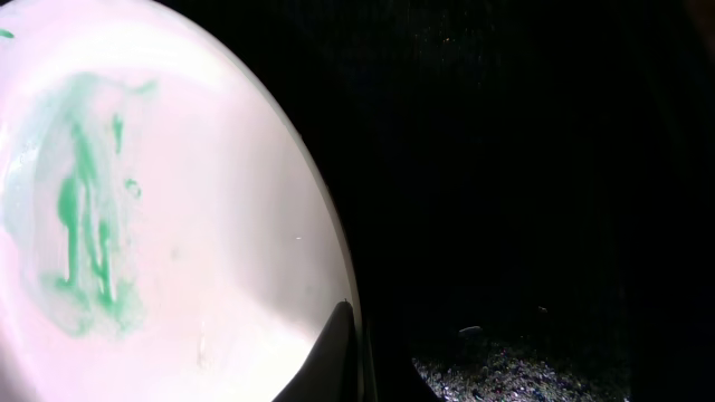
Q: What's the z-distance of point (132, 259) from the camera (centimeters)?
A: The camera is 13.2cm from point (132, 259).
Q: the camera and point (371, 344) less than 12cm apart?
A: Yes
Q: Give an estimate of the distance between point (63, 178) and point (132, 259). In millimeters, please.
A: 44mm or so.
